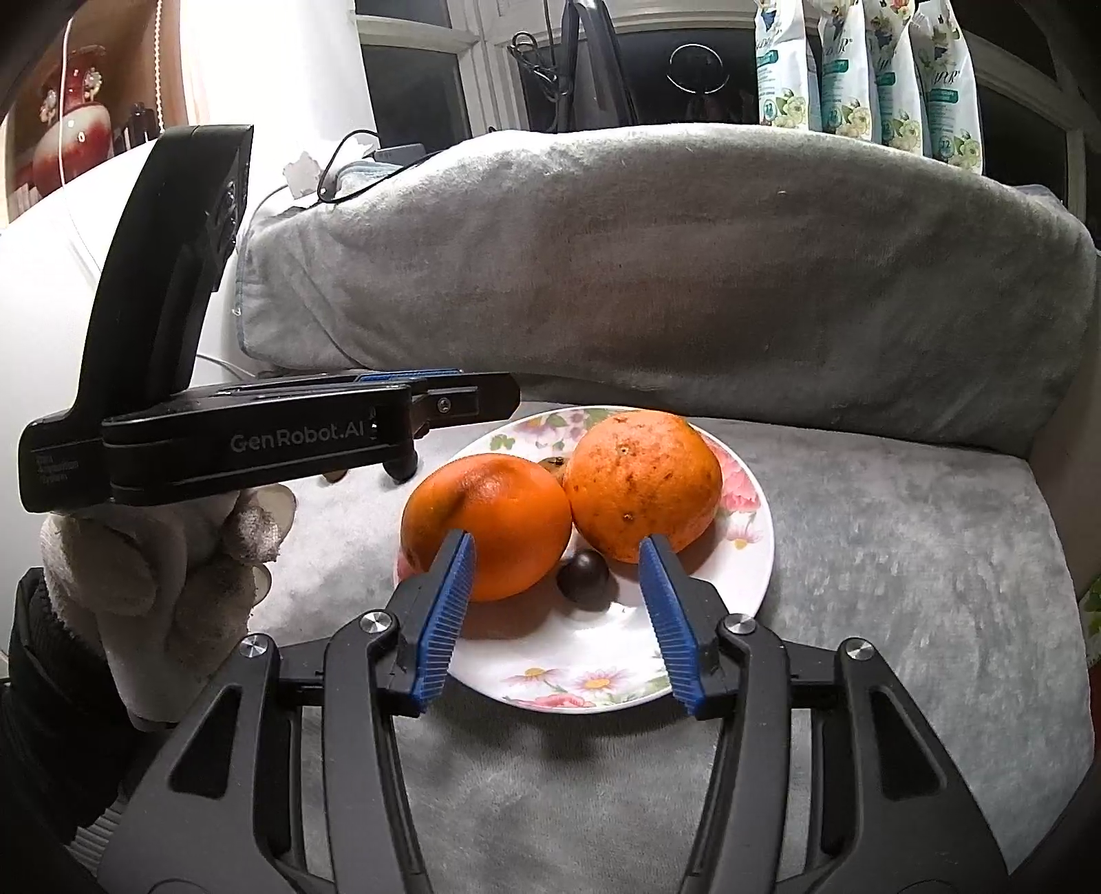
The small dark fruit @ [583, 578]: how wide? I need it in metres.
0.024 m
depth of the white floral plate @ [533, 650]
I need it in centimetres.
16.2 cm
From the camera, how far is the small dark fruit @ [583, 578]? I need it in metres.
0.177 m
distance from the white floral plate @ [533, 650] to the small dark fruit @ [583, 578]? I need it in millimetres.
38 mm
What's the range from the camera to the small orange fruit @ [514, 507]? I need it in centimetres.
16.3 cm
